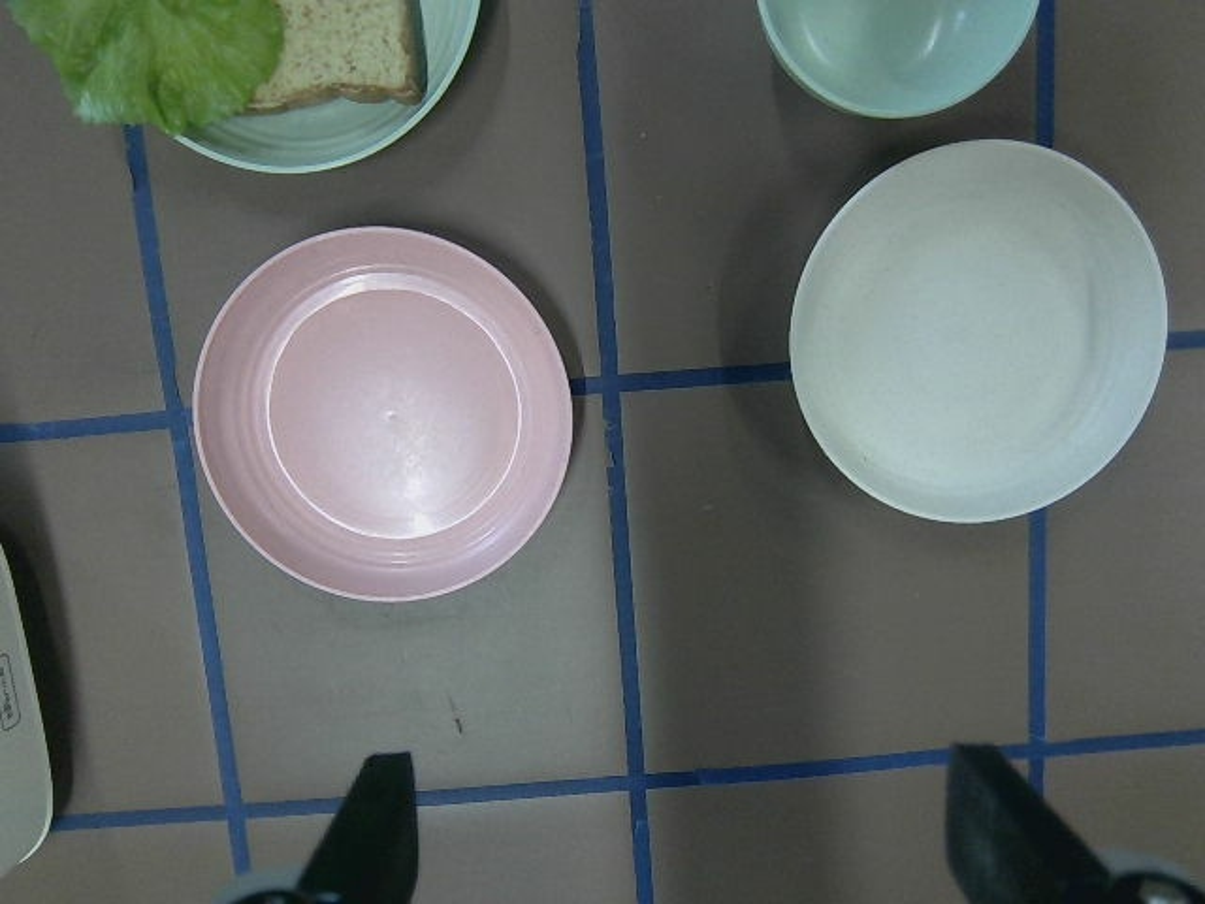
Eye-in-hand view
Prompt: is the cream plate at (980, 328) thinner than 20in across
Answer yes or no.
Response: yes

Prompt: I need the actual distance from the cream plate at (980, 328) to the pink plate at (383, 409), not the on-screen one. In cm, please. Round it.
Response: 33cm

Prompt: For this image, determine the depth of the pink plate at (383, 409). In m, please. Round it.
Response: 0.49m

